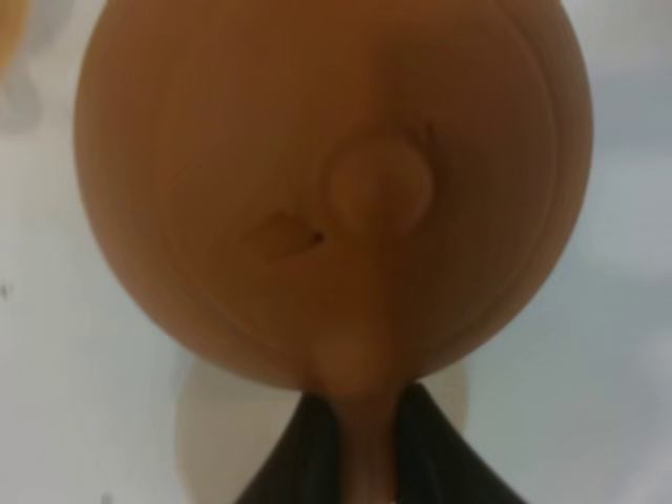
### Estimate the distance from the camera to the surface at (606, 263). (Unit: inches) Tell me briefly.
Roughly 11.0 in.

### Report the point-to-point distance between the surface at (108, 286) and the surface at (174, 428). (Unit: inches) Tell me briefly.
Roughly 2.2 in in a straight line.

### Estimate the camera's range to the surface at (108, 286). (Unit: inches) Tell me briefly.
Close to 8.3 in.

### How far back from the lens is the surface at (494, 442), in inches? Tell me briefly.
Around 10.7 in.

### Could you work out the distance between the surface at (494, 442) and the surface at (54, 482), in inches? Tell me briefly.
It comes to 6.8 in.

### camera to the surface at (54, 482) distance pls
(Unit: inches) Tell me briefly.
I'd say 8.4 in.

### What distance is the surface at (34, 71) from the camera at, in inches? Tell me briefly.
I'd estimate 7.8 in.

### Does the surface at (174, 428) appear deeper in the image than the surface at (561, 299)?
No.

